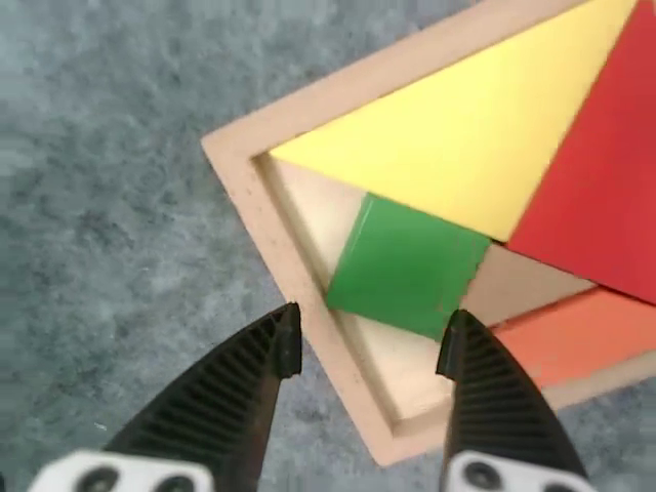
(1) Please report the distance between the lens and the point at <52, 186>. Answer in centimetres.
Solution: 13.5 cm
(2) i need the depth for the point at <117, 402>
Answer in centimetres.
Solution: 15.9 cm
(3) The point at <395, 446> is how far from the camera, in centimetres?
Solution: 15.4 cm
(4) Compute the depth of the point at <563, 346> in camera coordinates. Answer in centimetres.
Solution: 14.0 cm
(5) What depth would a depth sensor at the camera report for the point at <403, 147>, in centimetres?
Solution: 12.2 cm
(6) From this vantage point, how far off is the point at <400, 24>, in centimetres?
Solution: 11.9 cm
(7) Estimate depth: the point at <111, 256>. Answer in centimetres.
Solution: 14.1 cm
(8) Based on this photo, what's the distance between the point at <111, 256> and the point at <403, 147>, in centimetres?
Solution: 9.3 cm
